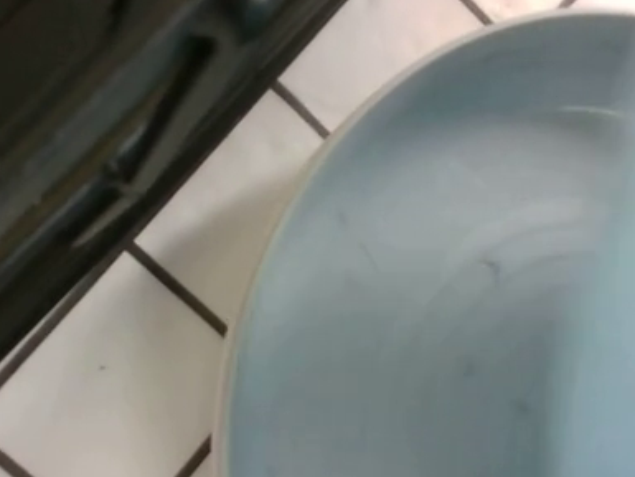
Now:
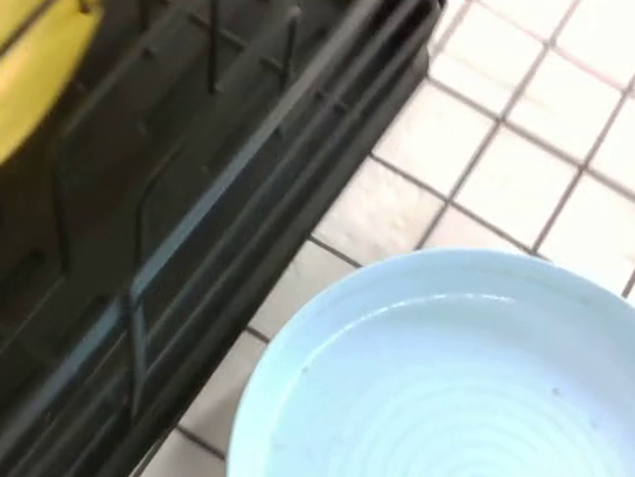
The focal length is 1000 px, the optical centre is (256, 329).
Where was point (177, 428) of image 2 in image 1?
[139, 244]
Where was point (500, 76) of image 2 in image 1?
out of view
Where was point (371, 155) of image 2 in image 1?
out of view
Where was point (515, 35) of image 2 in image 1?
out of view
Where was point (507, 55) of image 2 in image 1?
out of view
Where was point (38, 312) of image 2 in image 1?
out of view
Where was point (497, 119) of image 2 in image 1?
out of view
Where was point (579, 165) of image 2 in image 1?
out of view
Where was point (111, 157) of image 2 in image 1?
out of view
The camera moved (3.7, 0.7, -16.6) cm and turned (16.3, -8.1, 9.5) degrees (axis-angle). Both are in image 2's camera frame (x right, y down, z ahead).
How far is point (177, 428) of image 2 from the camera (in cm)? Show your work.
Same point in image 1: (139, 244)
Lens distortion: small
Corrected for the turn = (139, 244) rotated by (-16.3, 8.1, -9.5) degrees = (292, 539)
Disparity in x = 292 - 177 = 115 px
Pixels from centre = 292 - 256 = 36 px
Depth = (focal length · move right - pixels from centre · move ahead) / disparity = (1000 · 3.7 - 36 · (-16.6)) / 115 = (3700 - (-597.6)) / 115 = 4297.6 / 115 = 37.4 cm
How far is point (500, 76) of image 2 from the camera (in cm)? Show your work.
Same point in image 1: out of view, so can't triangulate
Depth by eye ≈ 46.6 cm
